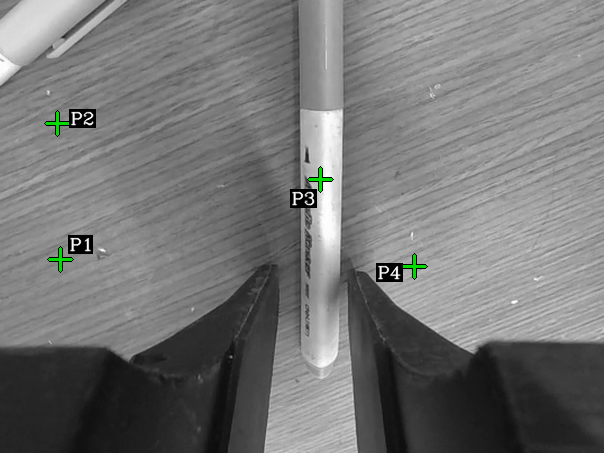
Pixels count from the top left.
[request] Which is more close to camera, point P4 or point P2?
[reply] point P2
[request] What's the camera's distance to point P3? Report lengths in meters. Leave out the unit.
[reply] 0.130
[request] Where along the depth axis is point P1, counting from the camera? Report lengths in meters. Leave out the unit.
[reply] 0.144
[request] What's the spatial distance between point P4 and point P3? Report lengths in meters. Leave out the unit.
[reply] 0.051
